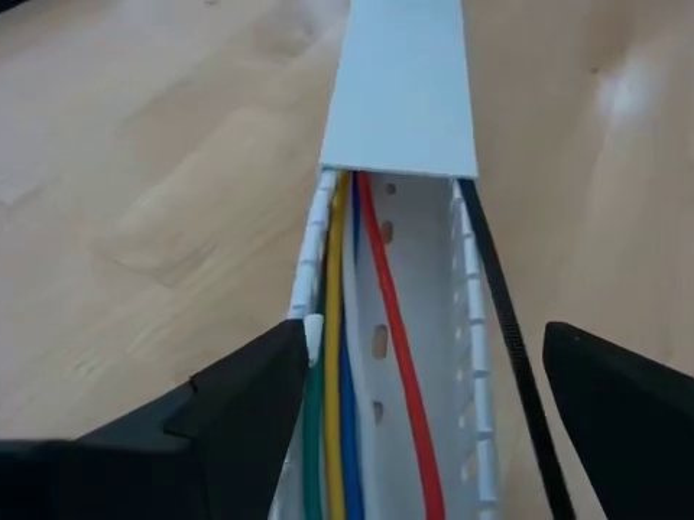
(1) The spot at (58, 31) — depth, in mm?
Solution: Approximately 250 millimetres.
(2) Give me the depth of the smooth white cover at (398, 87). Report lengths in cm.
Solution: Maybe 15.9 centimetres.
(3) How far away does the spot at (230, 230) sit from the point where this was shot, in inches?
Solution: Around 7.0 inches.
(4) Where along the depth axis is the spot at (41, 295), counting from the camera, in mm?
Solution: Approximately 161 millimetres.
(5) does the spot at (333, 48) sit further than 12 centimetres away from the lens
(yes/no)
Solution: yes
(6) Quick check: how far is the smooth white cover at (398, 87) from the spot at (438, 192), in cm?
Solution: I'd say 4.3 centimetres.
